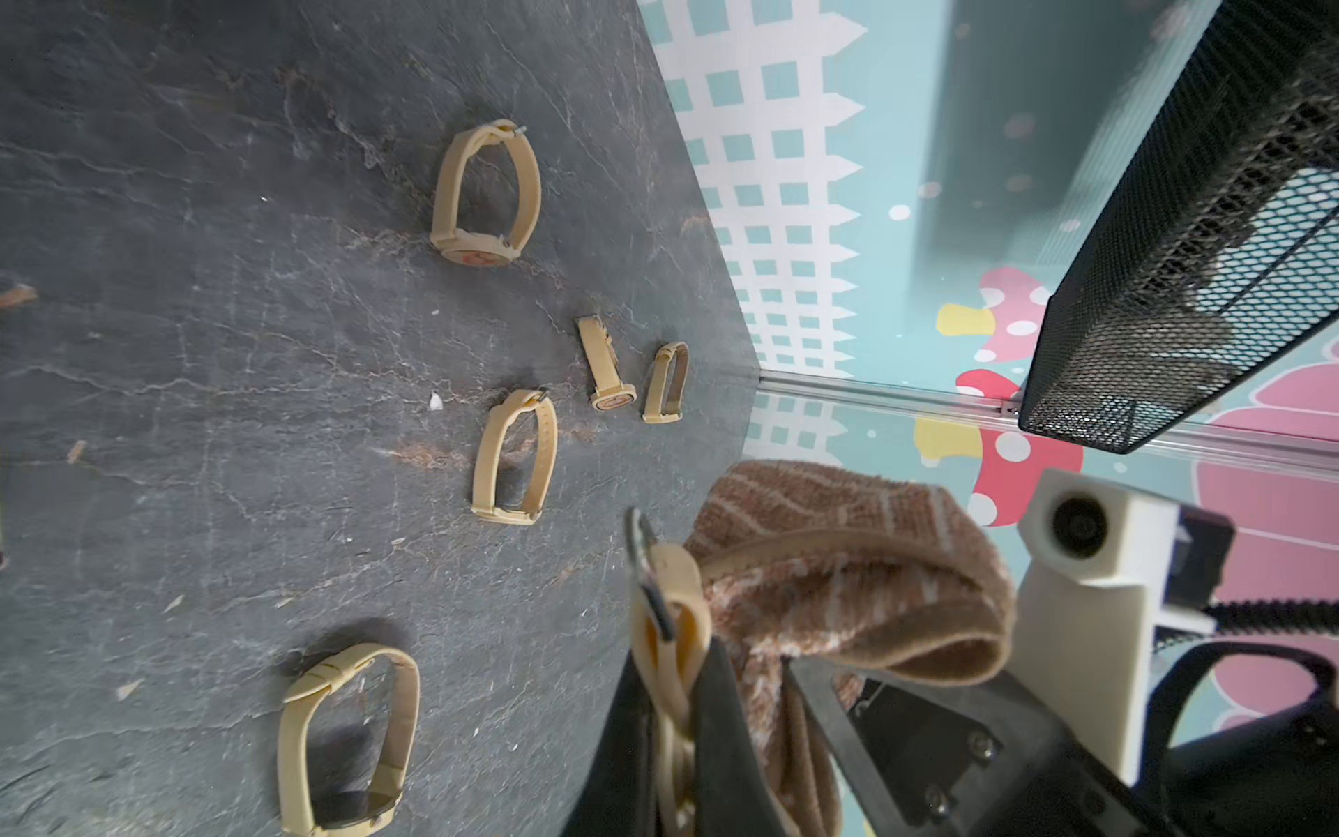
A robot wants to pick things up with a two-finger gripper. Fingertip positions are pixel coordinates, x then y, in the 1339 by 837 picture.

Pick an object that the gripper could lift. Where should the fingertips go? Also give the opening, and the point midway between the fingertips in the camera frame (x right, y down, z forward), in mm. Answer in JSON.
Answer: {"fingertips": [[471, 93], [497, 285]], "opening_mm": 87, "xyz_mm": [-100, -104, 247]}

